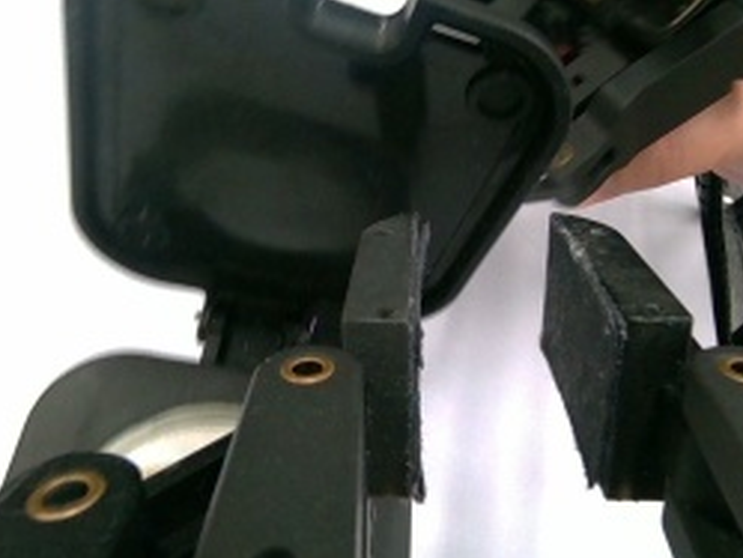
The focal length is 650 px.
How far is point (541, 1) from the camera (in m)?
0.166
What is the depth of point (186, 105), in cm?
9.8
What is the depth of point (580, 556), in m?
0.227
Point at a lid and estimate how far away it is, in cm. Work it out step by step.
Position in the image: (287, 117)
Edges: (71, 57), (514, 208)
Apparent span = √((514 - 71)² + (208 - 57)²) = 468 px
True span ≈ 7.1 cm
Depth = focal length · true span / apparent span = 650 · 7.1 / 468 = 9.9 cm
